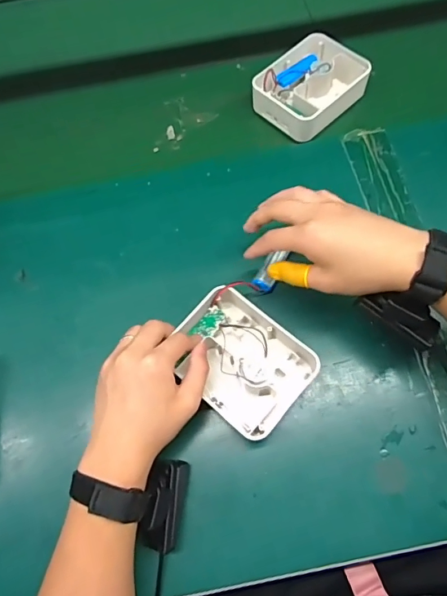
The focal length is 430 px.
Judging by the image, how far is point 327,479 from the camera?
15.88 inches

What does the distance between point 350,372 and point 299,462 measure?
102mm

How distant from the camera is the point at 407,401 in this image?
1.388 ft

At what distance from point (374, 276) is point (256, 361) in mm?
142

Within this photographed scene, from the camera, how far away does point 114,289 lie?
0.487m

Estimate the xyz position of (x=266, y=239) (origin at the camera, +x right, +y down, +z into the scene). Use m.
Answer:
(0.039, -0.053, 0.391)

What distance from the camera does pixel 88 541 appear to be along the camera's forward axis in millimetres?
336

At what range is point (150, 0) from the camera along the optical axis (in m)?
0.727

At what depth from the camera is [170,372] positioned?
0.367 meters

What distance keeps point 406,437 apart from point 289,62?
469 millimetres

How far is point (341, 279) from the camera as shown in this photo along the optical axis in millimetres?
361

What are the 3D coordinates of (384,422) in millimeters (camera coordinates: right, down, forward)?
(154, 120, 417)

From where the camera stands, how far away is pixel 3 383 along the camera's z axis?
45.4 cm

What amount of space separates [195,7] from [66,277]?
536 millimetres

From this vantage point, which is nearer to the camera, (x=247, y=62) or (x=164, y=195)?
(x=164, y=195)

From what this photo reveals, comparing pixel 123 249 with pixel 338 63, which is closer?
pixel 123 249

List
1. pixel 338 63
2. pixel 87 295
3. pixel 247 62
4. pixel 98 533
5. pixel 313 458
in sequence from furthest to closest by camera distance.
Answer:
pixel 247 62 → pixel 338 63 → pixel 87 295 → pixel 313 458 → pixel 98 533

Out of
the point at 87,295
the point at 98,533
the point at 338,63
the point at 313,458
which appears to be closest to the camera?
the point at 98,533

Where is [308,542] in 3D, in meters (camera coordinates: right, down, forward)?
(0.076, 0.218, 0.386)

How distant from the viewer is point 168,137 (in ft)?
1.857

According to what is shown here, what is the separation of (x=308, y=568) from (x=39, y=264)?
408 millimetres

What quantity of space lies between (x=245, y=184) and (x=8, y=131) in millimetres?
337
